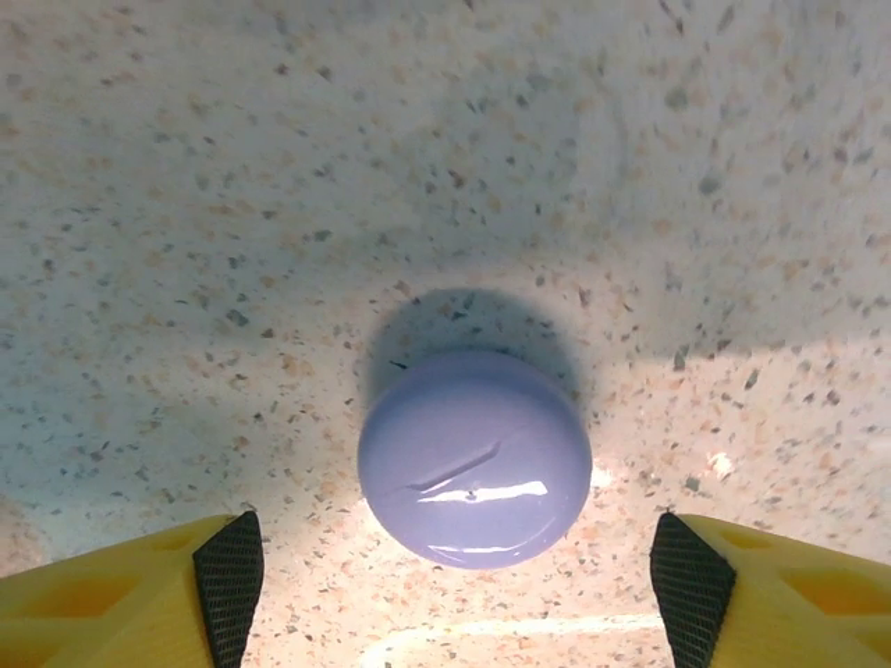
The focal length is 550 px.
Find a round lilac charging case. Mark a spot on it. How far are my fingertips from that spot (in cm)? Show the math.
Where the fingertips would meet: pixel (455, 542), depth ≈ 9.3 cm
Round lilac charging case: pixel (474, 457), depth ≈ 10.7 cm
Forward = object depth - fingertip depth = 10.7 - 9.3 = 1.4 cm
Right of the fingertips ≈ 0.4 cm
Down from the fingertips ≈ -1.2 cm
Total distance = sqrt(forward^2 + right^2 + down^2) = sqrt(1.4^2 + 0.4^2 + (-1.2)^2) = 1.9 cm
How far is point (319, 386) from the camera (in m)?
0.127
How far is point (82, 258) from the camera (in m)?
0.121
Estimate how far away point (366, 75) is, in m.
0.103
